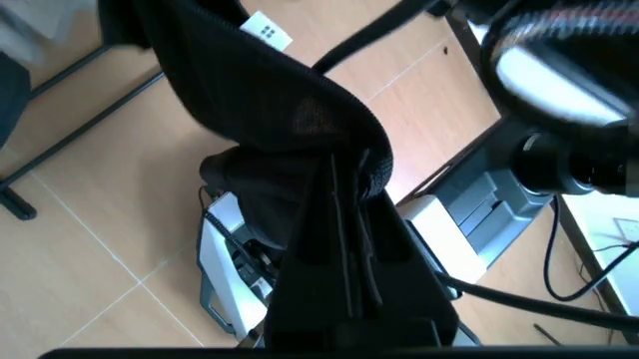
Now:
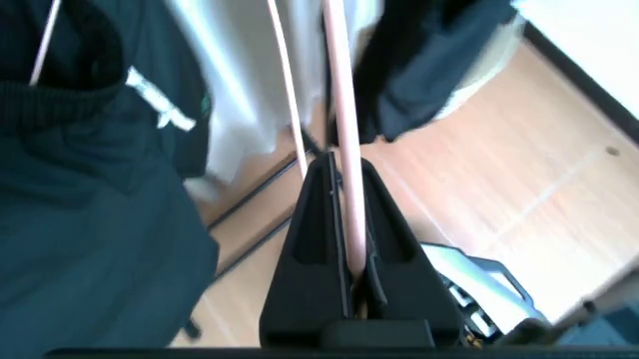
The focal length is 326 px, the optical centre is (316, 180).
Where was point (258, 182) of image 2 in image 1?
[95, 47]
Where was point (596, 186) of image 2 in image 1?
[429, 80]
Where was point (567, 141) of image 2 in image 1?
[414, 36]
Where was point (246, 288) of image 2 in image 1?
[89, 165]
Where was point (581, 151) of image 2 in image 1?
[423, 47]
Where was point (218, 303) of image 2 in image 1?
[55, 184]
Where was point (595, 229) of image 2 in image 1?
[422, 116]
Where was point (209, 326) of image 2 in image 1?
[47, 207]
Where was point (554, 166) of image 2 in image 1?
[401, 58]
